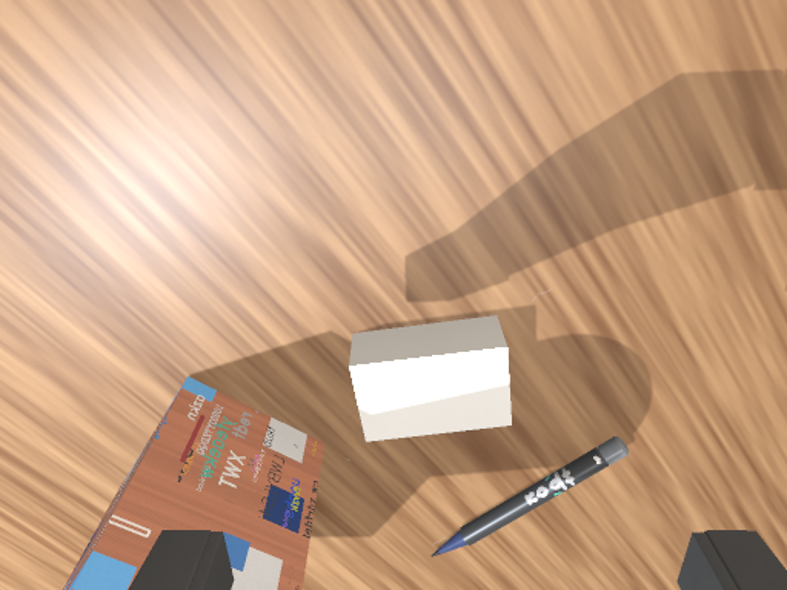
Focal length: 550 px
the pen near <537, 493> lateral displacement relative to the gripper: Right: 41 mm.
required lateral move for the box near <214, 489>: Left.
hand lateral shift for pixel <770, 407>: Right: 122 mm.
